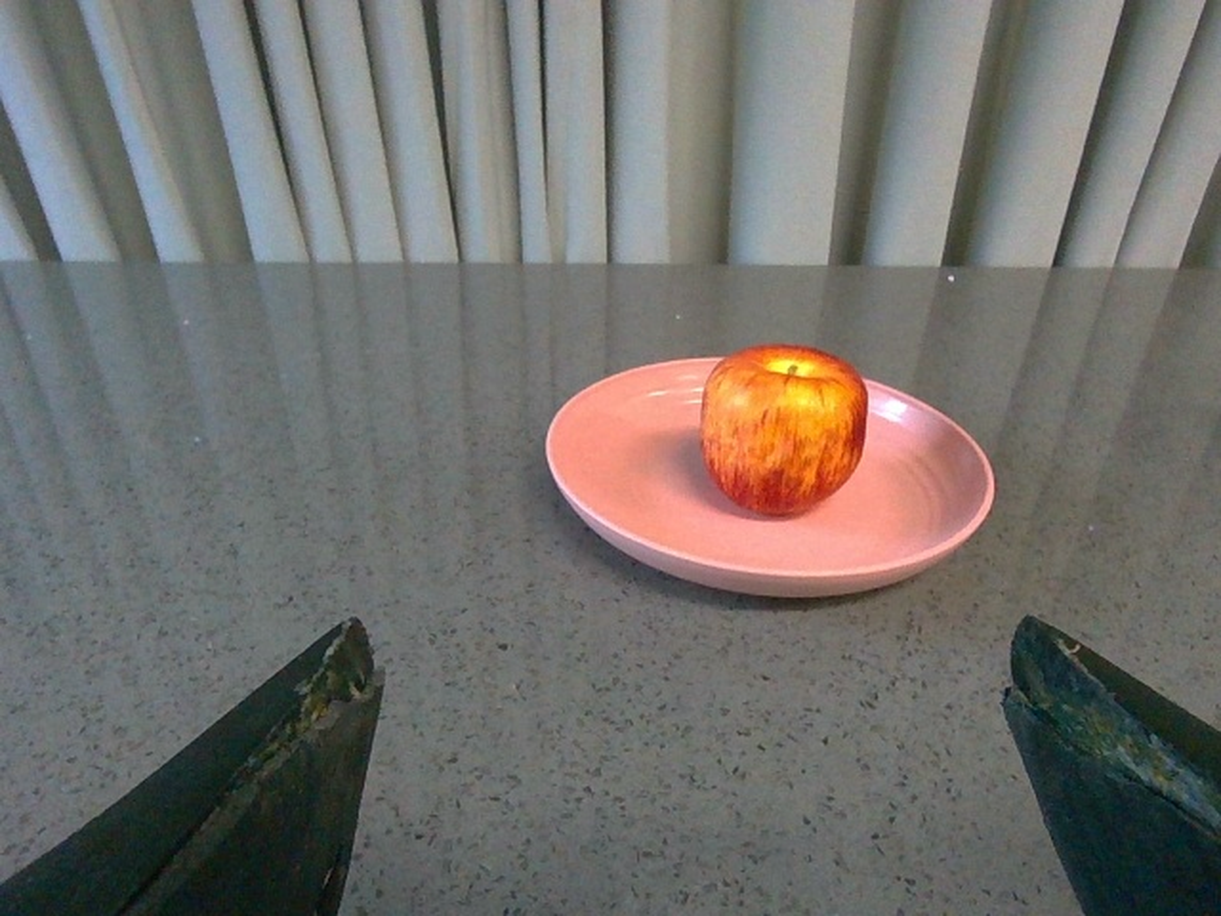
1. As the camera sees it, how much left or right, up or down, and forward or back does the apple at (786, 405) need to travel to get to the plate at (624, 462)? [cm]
6.1 cm to the left, then 2.1 cm down, then 7.4 cm forward
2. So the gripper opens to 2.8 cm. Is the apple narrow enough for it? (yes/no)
No
